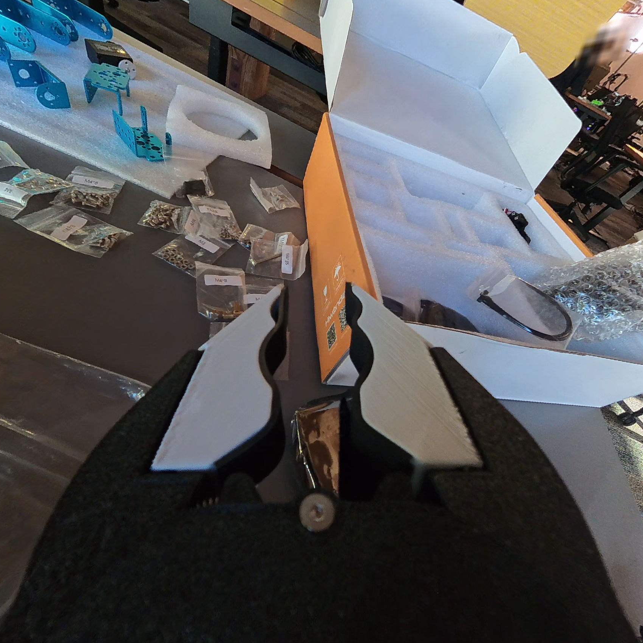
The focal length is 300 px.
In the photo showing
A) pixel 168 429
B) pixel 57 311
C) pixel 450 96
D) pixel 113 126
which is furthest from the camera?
pixel 450 96

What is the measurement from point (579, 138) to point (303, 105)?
13.617 ft

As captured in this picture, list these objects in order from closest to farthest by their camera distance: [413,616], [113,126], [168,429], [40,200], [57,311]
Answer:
[413,616]
[168,429]
[57,311]
[40,200]
[113,126]

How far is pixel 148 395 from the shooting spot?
7.8 cm

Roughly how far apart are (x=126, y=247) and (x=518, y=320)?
0.328 meters

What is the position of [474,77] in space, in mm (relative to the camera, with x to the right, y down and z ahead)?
(281, -452, 557)

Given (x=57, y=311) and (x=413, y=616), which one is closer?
(x=413, y=616)

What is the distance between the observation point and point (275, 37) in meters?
1.002

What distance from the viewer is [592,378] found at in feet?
0.872

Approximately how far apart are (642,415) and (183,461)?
245.9 cm

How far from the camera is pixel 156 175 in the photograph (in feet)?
0.980

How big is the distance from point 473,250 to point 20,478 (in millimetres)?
374

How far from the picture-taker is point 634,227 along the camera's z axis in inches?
152.24

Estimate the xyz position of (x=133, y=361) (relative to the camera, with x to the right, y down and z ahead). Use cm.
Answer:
(-12.2, 2.6, 19.6)

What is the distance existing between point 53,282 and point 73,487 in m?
0.208

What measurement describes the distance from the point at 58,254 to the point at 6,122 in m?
0.167

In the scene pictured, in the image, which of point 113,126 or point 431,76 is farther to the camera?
point 431,76

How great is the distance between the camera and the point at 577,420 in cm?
31.3

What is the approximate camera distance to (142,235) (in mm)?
256

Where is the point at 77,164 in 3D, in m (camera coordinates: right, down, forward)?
(-0.225, -0.145, 0.277)

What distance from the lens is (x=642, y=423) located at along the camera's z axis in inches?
64.73

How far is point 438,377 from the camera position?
3.29 inches

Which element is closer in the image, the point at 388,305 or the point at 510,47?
the point at 388,305
